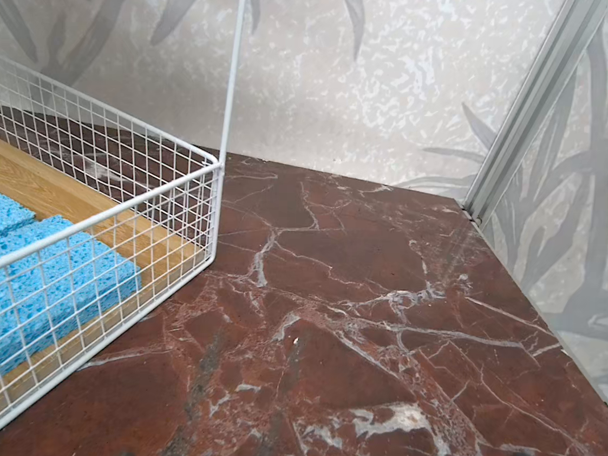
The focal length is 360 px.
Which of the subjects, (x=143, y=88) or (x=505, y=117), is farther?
(x=505, y=117)

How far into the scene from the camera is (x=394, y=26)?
457mm

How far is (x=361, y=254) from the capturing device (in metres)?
0.36

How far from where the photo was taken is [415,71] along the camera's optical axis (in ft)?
1.59

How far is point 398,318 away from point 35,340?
0.24 meters

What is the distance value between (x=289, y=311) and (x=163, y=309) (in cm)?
8.8

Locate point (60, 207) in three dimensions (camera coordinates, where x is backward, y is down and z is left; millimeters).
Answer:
(-292, -14, 188)

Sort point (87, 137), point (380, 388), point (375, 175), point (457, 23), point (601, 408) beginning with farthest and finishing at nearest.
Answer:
1. point (375, 175)
2. point (457, 23)
3. point (87, 137)
4. point (601, 408)
5. point (380, 388)

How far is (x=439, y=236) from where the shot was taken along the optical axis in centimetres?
42.3

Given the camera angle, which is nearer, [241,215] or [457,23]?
[241,215]

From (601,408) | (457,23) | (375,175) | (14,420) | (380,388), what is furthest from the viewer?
(375,175)

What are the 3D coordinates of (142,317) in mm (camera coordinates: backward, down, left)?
(-240, 55, 105)

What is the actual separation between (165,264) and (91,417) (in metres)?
0.11

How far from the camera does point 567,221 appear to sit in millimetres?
423

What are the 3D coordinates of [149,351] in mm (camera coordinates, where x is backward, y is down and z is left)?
(-220, 71, 94)

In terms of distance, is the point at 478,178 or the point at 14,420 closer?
the point at 14,420

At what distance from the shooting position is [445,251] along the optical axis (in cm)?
39.9

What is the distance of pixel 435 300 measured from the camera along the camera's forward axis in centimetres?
32.6

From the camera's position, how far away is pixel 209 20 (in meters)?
0.45

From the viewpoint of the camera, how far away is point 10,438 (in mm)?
168

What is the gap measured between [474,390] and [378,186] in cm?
29.3

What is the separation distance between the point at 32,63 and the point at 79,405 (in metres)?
0.42

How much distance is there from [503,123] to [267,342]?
0.45 m
